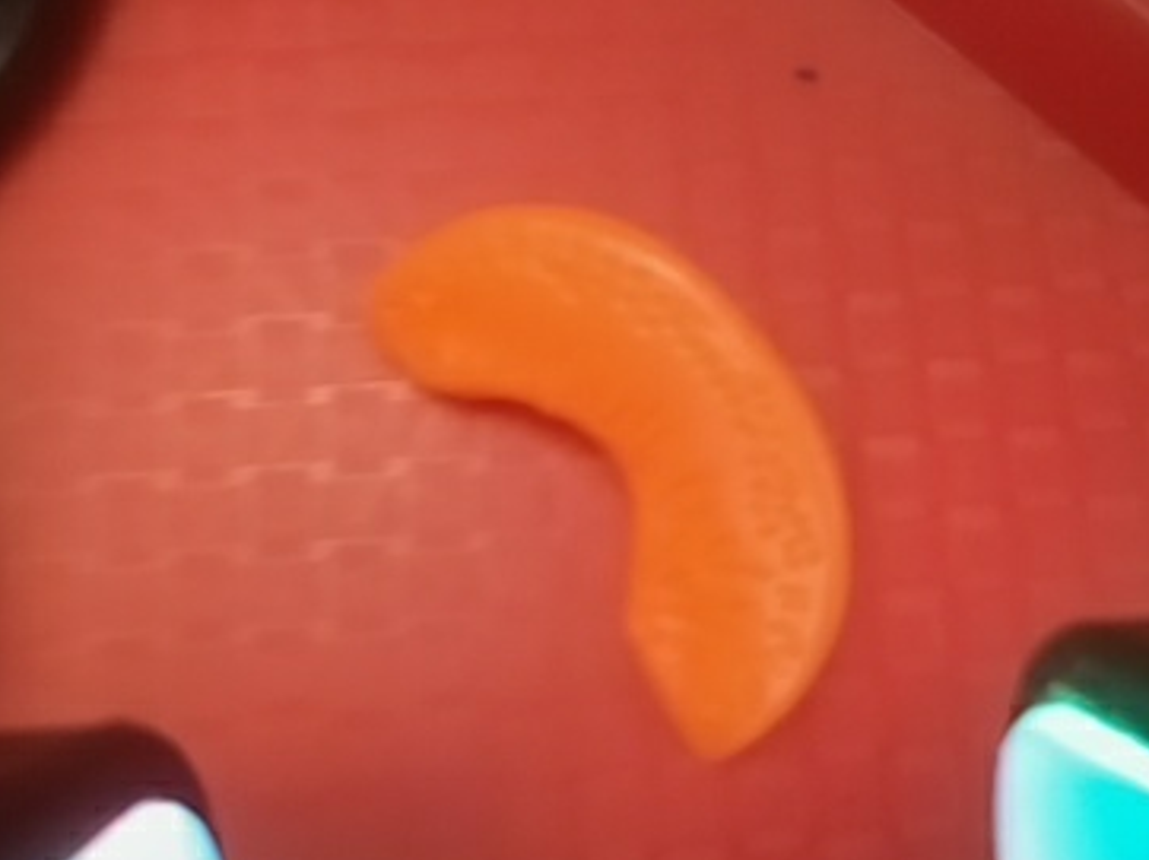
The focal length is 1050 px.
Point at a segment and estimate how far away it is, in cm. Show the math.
Position in the image: (655, 452)
Edges: (472, 214), (824, 668)
Apparent size = sqrt((824 - 472)^2 + (668 - 214)^2) = 574 px
Physical size ≈ 5.6 cm
Depth = focal length * physical size / apparent size = 1050 * 5.6 / 574 = 10.2 cm
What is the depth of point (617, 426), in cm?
10.3
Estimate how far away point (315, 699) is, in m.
0.107
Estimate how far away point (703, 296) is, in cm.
10.1
